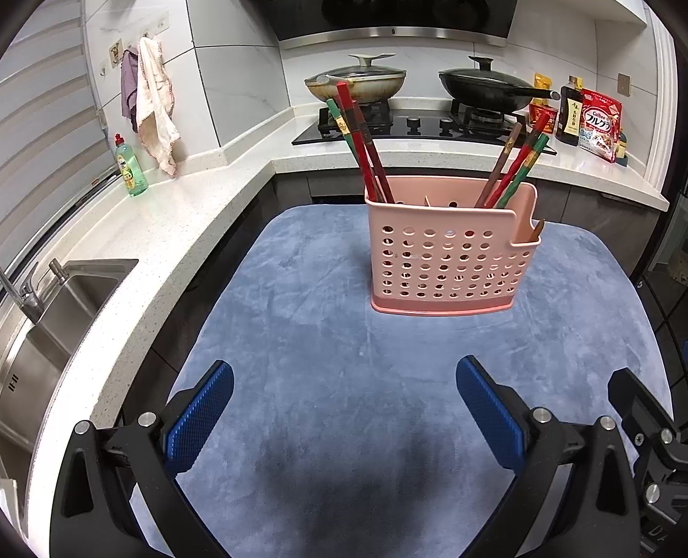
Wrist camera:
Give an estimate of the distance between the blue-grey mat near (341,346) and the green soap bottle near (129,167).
85.5 cm
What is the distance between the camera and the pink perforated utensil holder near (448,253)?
24.5 cm
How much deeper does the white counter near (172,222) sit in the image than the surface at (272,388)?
18.7 cm
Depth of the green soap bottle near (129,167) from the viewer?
60.9 cm
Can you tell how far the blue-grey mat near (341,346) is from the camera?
29.2 cm
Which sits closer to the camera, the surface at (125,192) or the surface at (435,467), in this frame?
the surface at (435,467)
